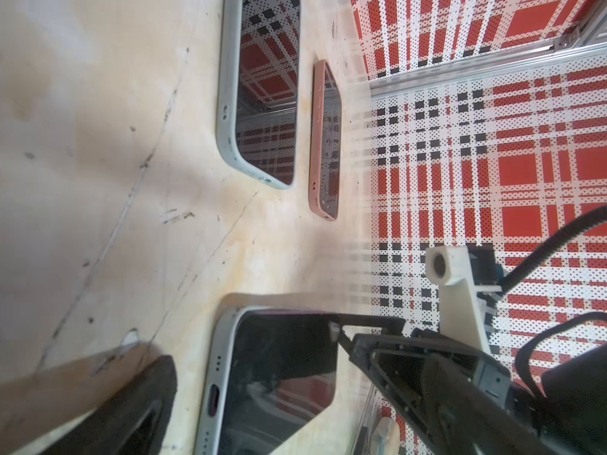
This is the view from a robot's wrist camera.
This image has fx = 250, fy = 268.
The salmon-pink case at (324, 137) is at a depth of 25.3 centimetres.
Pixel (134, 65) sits 8.7 centimetres from the camera.
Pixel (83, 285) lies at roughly 7.2 centimetres from the camera.
